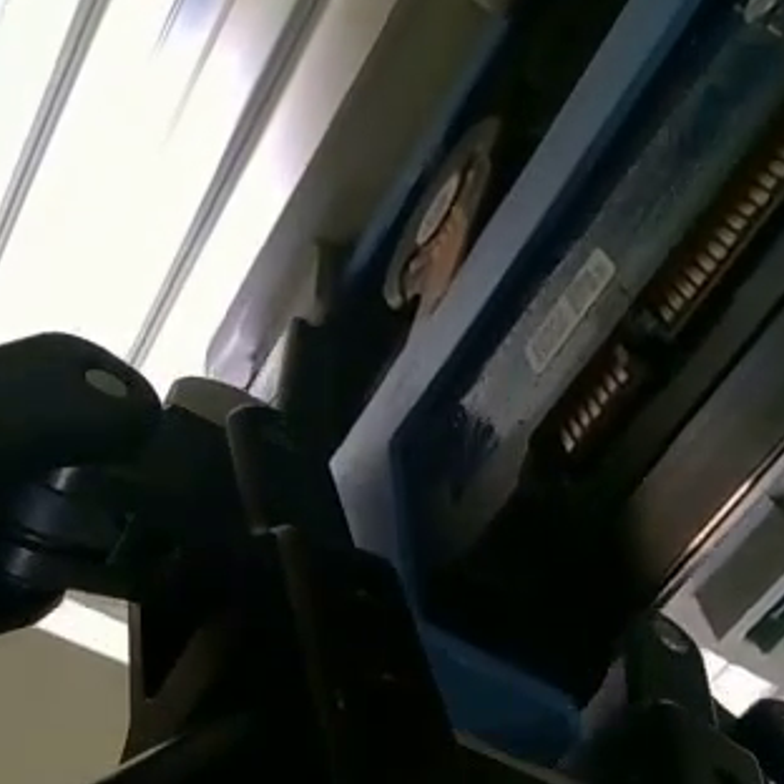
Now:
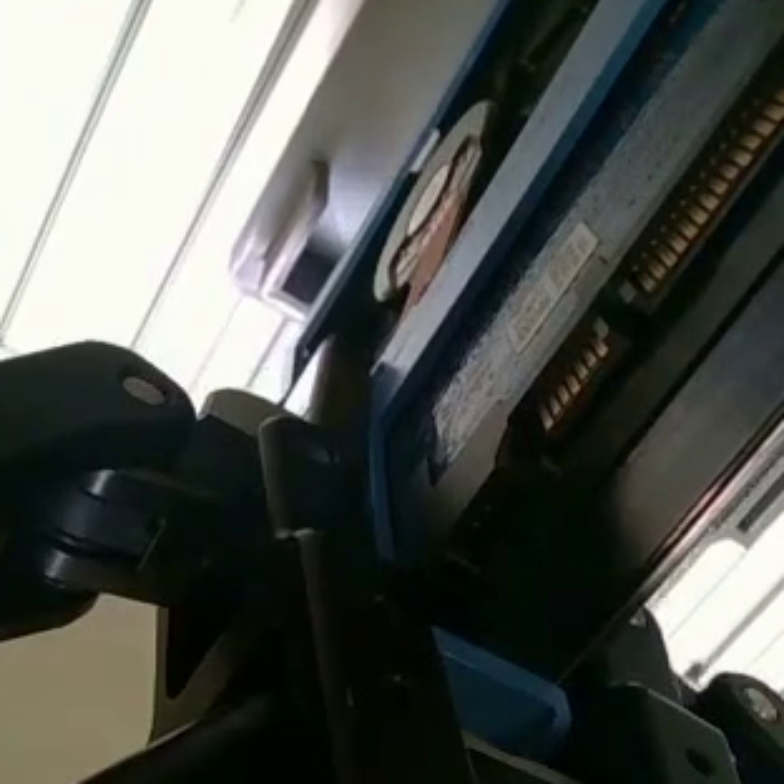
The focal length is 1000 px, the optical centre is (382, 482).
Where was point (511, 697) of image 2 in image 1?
on the gripper
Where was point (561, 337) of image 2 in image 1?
moved
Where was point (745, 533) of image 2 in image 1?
out of view
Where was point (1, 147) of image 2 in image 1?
out of view
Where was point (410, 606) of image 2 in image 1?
on the gripper
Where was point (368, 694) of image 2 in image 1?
on the gripper
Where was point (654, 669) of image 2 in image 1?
on the gripper
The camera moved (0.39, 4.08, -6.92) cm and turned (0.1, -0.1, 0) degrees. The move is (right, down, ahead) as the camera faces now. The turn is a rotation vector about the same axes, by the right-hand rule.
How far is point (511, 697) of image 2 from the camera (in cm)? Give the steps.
Match in image 1: it moves with the camera, so can't triangulate
Depth by eye ≈ 10.7 cm
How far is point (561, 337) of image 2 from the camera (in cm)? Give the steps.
Match in image 1: it moved, so can't triangulate
Depth by eye ≈ 10.8 cm
